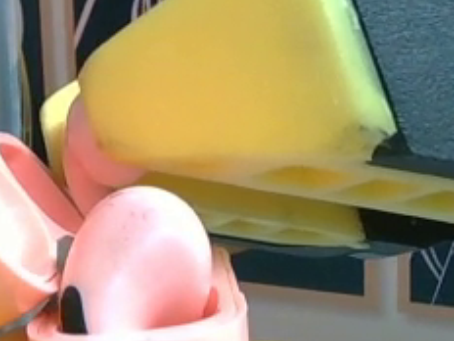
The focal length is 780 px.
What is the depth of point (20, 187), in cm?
9.1
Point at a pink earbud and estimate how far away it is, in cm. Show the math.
Location: (136, 275)
Opposite edges: (67, 260), (212, 260)
Size in the image = 212 − 67 = 145 px
True size ≈ 1.4 cm
Depth = focal length × true size ÷ size in the image = 780 × 1.4 ÷ 145 = 7.5 cm
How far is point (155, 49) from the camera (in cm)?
10.2
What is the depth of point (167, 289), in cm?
7.2
